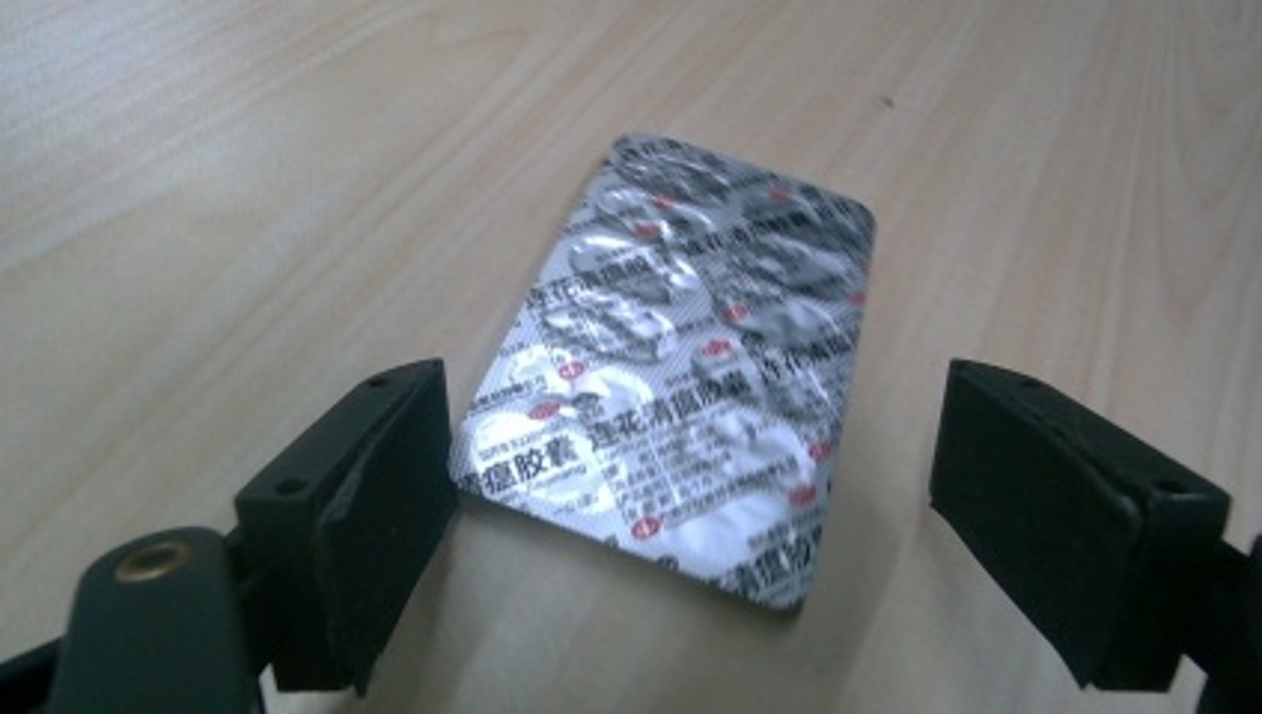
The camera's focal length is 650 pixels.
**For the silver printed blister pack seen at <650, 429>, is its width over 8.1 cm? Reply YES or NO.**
NO

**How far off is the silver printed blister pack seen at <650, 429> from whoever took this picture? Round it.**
10 cm

